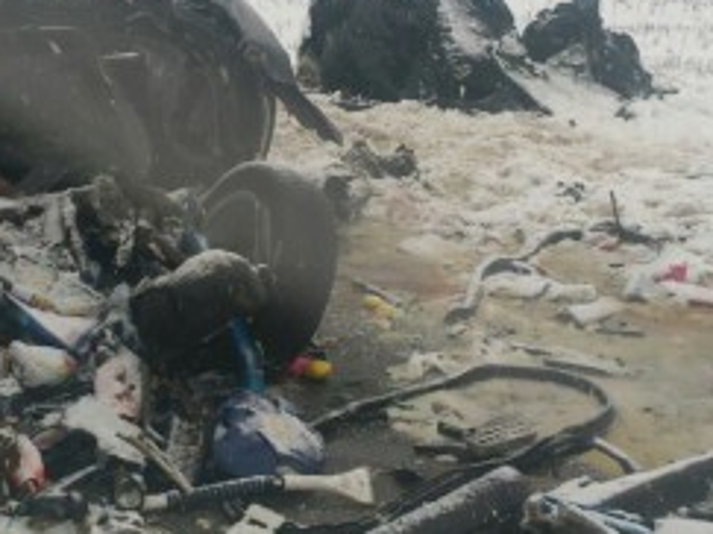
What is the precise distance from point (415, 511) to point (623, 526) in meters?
0.64

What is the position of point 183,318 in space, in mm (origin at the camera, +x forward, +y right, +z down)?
(4232, -631, 186)

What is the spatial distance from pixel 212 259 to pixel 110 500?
974 mm

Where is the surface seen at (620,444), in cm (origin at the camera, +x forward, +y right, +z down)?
(453, 100, 67)

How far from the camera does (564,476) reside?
166 inches

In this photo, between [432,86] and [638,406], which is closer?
[638,406]

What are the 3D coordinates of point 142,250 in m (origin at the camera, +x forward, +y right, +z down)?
(4.69, -0.87, -0.07)

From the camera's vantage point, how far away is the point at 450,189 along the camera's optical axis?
804 centimetres

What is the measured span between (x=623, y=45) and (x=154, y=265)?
739 cm

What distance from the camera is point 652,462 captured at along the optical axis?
4.39m

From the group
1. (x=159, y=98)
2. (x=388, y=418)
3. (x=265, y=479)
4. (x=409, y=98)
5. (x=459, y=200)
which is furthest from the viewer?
(x=409, y=98)

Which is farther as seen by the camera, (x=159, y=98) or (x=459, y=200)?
(x=459, y=200)

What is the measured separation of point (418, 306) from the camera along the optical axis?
5.95 meters

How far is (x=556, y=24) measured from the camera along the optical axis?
1095cm

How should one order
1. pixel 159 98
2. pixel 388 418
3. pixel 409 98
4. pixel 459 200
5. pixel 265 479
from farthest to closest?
pixel 409 98, pixel 459 200, pixel 159 98, pixel 388 418, pixel 265 479

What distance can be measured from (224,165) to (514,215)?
229 cm

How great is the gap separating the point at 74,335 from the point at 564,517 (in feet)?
6.02

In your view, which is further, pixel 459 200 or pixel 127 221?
pixel 459 200

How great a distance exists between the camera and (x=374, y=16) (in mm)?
10335

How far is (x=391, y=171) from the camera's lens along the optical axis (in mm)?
8066

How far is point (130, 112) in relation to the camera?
529 centimetres

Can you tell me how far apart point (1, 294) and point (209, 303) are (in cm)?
75

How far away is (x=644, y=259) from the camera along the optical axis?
22.4 ft
